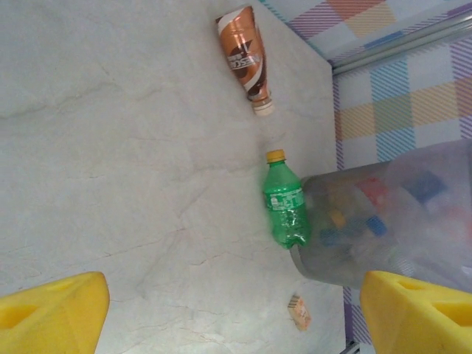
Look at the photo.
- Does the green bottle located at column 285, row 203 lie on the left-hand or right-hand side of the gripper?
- Right
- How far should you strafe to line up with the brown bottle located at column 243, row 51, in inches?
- 0.7 in right
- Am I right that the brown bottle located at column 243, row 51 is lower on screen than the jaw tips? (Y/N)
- N
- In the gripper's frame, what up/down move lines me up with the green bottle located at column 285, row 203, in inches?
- 6.3 in down
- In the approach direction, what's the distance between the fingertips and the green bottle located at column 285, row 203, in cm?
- About 31.9 cm
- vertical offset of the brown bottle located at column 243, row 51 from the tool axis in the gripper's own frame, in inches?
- 2.1 in up
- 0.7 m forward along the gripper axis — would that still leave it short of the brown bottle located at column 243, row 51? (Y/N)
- N
